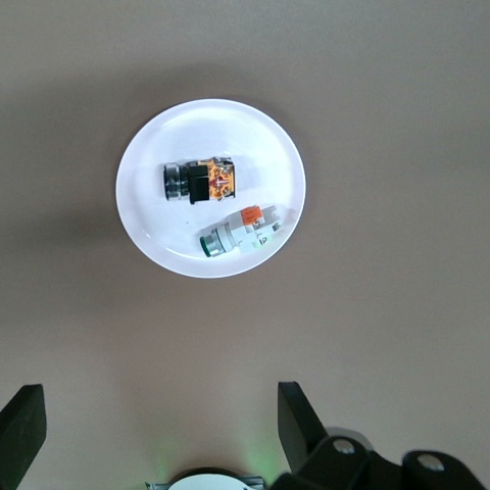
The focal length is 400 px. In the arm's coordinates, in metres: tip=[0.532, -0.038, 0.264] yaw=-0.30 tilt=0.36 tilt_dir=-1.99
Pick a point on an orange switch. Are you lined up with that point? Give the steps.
Orange switch: pixel (200, 181)
Going straight down, the gripper lands at: (183, 196)
Gap right in the picture ≈ 0.016 m
Gap up in the picture ≈ 0.015 m
Picture right, in the arm's axes = (cos(yaw), sin(yaw)) = (cos(-0.30), sin(-0.30)) = (0.955, -0.296)
Picture up, in the arm's axes = (-sin(yaw), cos(yaw)) = (0.296, 0.955)
Move = gap right × picture right + gap up × picture up = 0.016 × (0.955, -0.296) + 0.015 × (0.296, 0.955) = (0.020, 0.010) m
Target = tip + move = (0.532, -0.038) + (0.020, 0.010) = (0.552, -0.028) m
Length of the move = √(0.020² + 0.010²) = 0.022 m
Lined up (within 0.02 m)? 0.022 ≥ 0.02, so no
